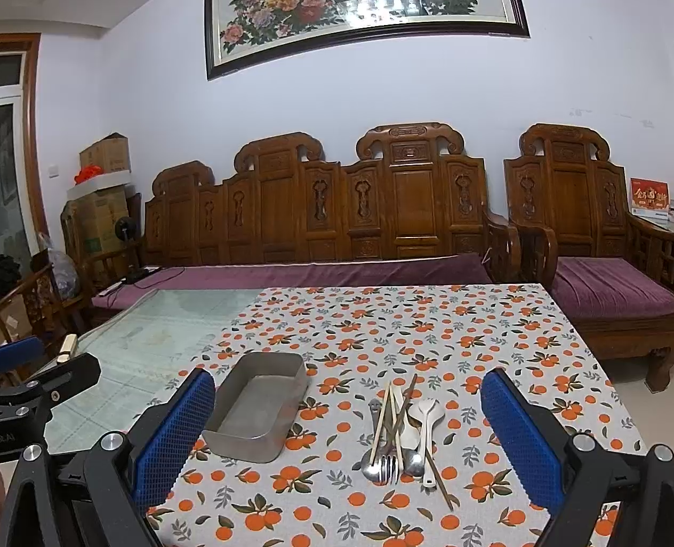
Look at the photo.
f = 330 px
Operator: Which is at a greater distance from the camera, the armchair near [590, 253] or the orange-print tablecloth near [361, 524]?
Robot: armchair
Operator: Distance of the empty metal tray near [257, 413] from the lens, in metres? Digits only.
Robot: 0.49
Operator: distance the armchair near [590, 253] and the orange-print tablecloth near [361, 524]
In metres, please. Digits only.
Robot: 1.59
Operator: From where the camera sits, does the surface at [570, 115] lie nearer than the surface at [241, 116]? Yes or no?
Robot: yes
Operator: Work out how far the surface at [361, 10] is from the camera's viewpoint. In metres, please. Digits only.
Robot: 1.30
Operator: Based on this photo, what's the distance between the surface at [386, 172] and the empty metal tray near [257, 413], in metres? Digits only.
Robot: 1.31
